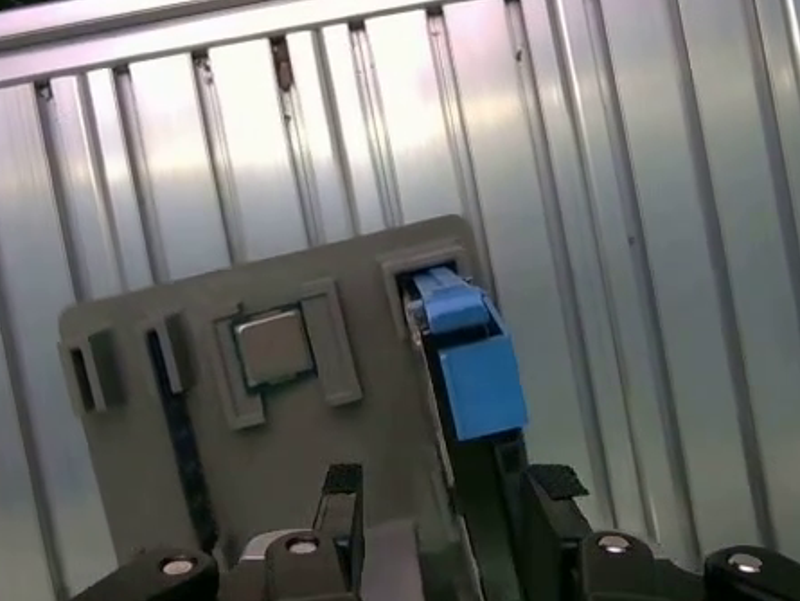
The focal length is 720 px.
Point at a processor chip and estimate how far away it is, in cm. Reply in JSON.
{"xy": [270, 348], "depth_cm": 34.0}
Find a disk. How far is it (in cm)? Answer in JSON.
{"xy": [466, 366], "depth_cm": 20.0}
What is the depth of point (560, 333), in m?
0.362
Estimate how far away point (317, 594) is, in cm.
9.9
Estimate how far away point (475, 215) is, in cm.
36.3
